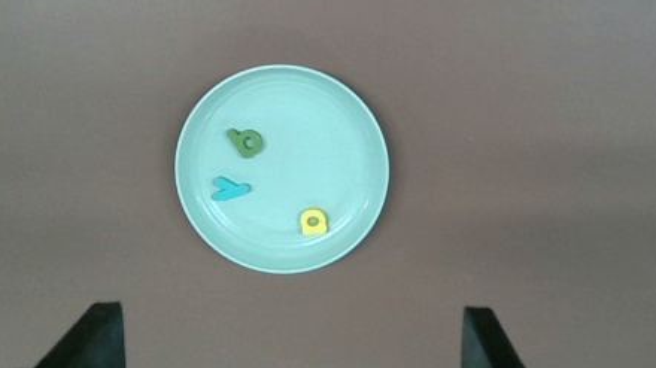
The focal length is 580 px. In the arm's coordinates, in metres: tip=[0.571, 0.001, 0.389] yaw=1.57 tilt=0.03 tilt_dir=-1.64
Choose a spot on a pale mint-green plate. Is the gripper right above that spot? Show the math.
Pale mint-green plate: at (324, 155)
Spot straight below the gripper: (332, 126)
Offset right in the picture ≈ -0.009 m
Offset up in the picture ≈ -0.028 m
Picture right, in the arm's axes = (cos(yaw), sin(yaw)) = (cos(1.57), sin(1.57)) = (0.001, 1.000)
Picture up, in the arm's axes = (-sin(yaw), cos(yaw)) = (-1.000, 0.001)
Move = offset right * picture right + offset up * picture up = -0.009 * (0.001, 1.000) + (-0.028) * (-1.000, 0.001) = (0.028, -0.009) m
New position = tip + move = (0.571, 0.001) + (0.028, -0.009) = (0.599, -0.008) m
Distance to move = sqrt(0.028^2 + (-0.009)^2) = 0.029 m
Lined up (within 0.02 m)? 0.029 >= 0.02, so no
